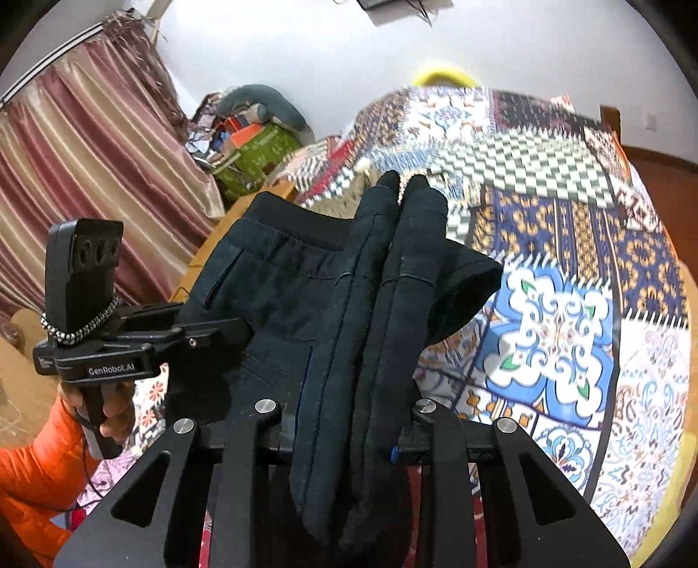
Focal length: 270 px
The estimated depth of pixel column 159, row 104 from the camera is 1.31 m.
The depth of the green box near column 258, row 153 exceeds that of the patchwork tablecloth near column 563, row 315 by 1.24 m.
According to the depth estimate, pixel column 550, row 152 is 0.28 m from the camera.
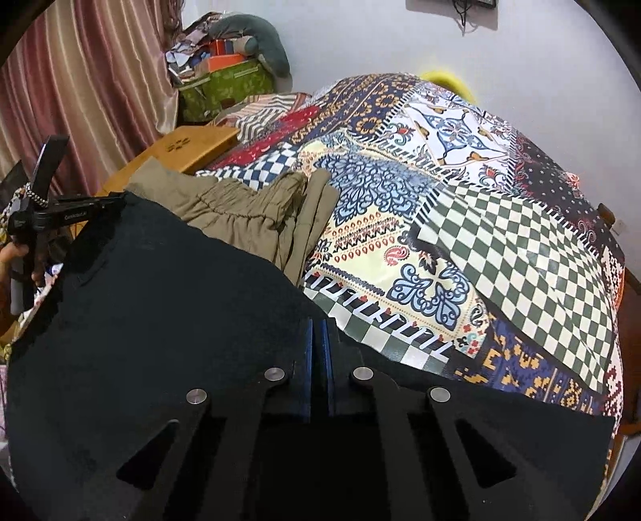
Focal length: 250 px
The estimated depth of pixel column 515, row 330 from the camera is 0.14 m.
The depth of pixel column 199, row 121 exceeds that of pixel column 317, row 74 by 0.17 m.
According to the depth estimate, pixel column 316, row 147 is 0.29 m from the camera.
